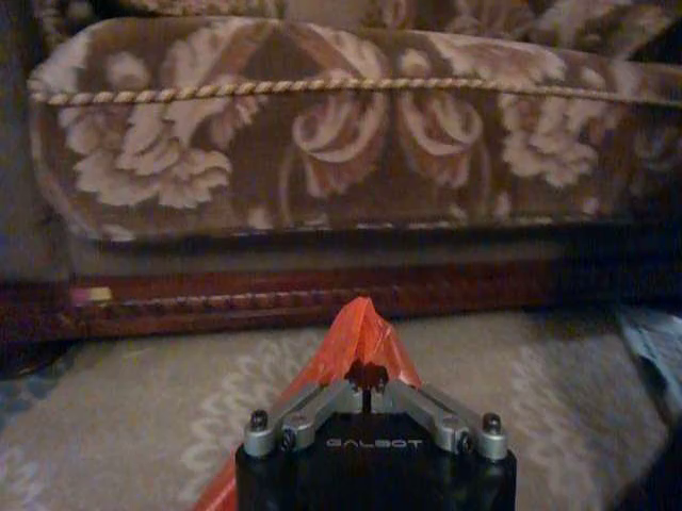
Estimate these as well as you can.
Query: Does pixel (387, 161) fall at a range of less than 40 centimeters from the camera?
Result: no
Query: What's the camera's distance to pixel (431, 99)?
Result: 51.2 centimeters
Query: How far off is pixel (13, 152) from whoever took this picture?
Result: 46.9 centimeters
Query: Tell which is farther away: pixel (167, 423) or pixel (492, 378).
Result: pixel (492, 378)
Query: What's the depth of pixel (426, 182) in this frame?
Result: 54.2 centimeters
